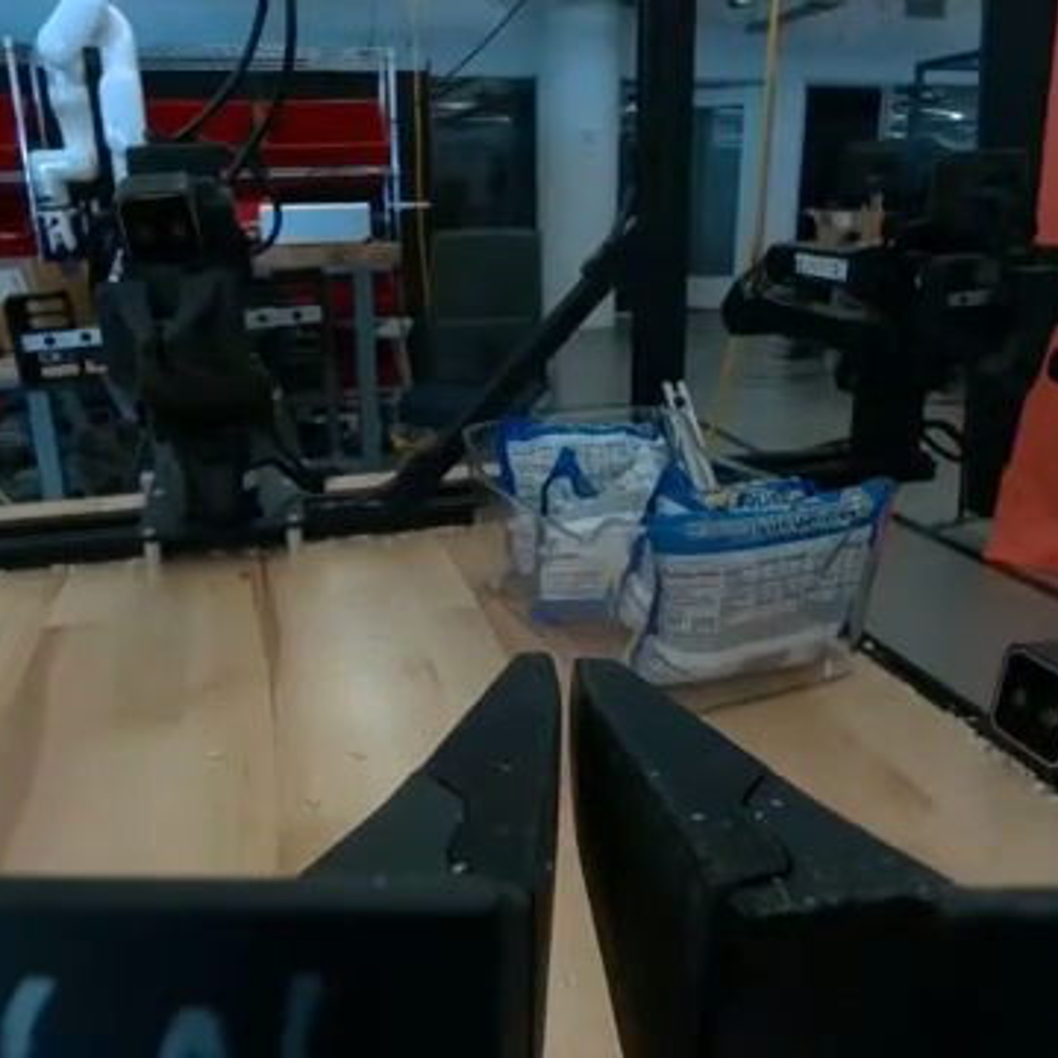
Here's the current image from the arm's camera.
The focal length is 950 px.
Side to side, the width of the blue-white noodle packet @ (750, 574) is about 9.9cm.
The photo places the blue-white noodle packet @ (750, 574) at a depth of 50.8cm.
